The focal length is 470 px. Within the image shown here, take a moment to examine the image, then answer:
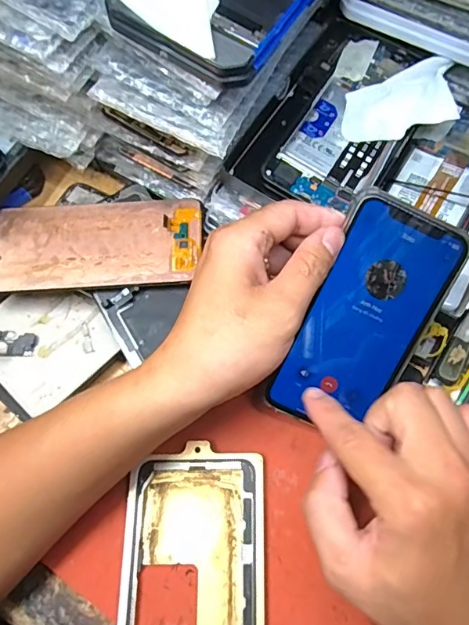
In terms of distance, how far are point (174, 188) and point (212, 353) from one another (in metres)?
0.16

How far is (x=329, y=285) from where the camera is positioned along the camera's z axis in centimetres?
28.1

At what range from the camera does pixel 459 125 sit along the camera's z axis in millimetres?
353

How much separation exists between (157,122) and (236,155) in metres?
0.07

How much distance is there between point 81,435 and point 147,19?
0.22 m

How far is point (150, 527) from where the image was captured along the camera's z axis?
0.964 feet

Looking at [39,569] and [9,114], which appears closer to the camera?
[39,569]

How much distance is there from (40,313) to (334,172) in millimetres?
234

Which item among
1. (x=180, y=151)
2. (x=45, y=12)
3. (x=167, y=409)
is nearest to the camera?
(x=167, y=409)

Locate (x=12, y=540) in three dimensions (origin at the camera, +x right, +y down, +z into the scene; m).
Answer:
(-0.112, 0.116, 0.248)

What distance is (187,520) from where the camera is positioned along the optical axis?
0.965ft

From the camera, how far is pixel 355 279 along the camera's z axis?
10.93 inches

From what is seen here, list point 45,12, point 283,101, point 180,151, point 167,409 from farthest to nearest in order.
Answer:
point 283,101, point 180,151, point 45,12, point 167,409

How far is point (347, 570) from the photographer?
0.22m

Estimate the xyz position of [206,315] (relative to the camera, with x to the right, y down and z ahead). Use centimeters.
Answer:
(-1.4, 0.2, 24.3)

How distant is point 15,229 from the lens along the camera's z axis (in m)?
0.35

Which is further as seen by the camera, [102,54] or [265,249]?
[102,54]

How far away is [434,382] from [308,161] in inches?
7.05

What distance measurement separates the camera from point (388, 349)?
0.29m

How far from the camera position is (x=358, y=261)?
10.83 inches

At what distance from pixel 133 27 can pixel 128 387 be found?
0.637ft

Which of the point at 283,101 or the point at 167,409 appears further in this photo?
the point at 283,101

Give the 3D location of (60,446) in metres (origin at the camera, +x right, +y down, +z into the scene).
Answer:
(-0.086, 0.067, 0.243)
